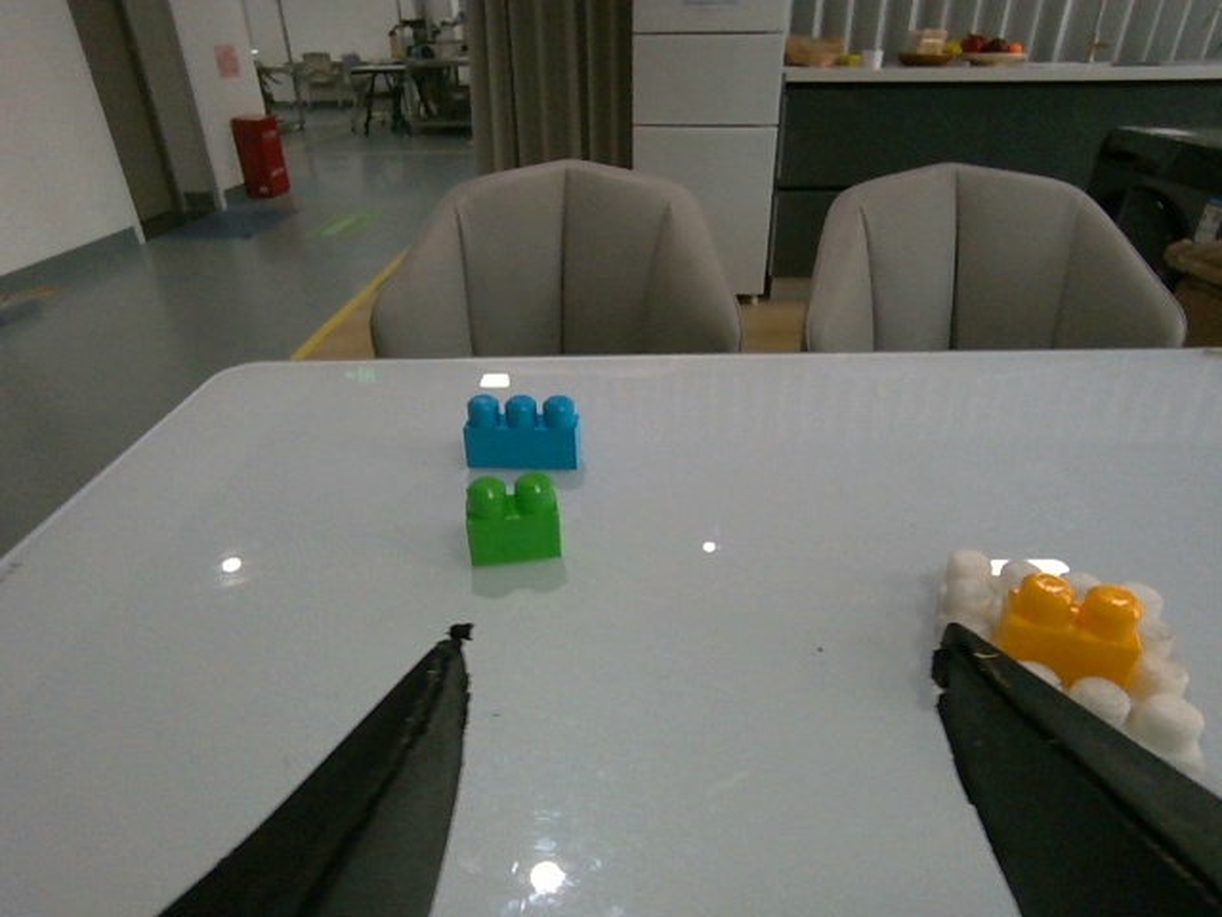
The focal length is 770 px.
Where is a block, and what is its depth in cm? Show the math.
Pixel: (516, 438)
Edge pixels: (464, 430), (579, 433)
Span in the image = √((579 - 464)² + (433 - 430)²) = 115 px
Actual span ≈ 9.5 cm
Depth = focal length · actual span / span in the image = 770 · 9.5 / 115 = 63.6 cm
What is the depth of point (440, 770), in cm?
8.7
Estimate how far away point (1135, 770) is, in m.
0.072
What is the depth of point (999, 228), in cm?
102.2
